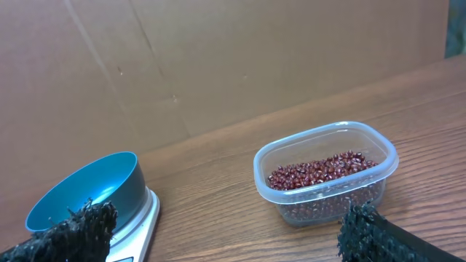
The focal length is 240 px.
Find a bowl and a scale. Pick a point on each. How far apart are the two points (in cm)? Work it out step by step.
Bowl: at (316, 204), depth ≈ 25.9 cm
Scale: at (129, 241), depth ≈ 34.0 cm
Gap across the image ≈ 25.3 cm
Depth gap = 34.0 - 25.9 = 8.1 cm
Straight-line distance = sqrt(gap across the image^2 + depth gap^2) = sqrt(25.3^2 + 8.1^2) = 26.6 cm
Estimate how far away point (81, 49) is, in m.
0.569
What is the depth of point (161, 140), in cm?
66.3
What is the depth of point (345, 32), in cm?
54.4
